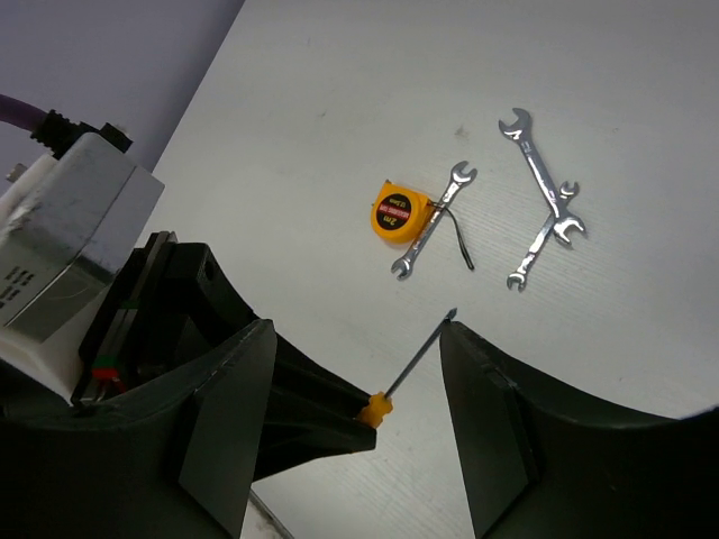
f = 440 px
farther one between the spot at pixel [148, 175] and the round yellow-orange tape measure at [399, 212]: round yellow-orange tape measure at [399, 212]
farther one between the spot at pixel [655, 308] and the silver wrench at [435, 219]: silver wrench at [435, 219]
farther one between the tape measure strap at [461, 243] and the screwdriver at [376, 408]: tape measure strap
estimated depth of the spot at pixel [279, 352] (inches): 8
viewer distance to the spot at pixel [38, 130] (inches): 5
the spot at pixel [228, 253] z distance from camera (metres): 0.58
